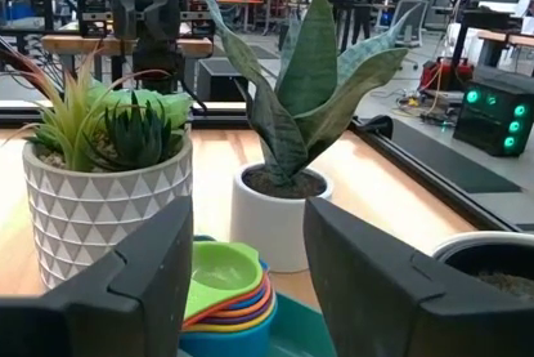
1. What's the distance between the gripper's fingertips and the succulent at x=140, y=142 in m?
About 0.19 m.
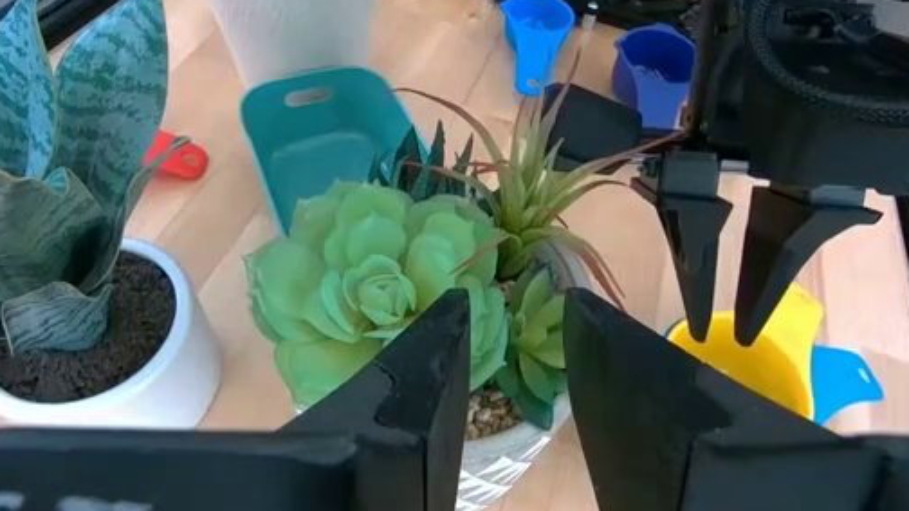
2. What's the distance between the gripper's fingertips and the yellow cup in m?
About 0.29 m.
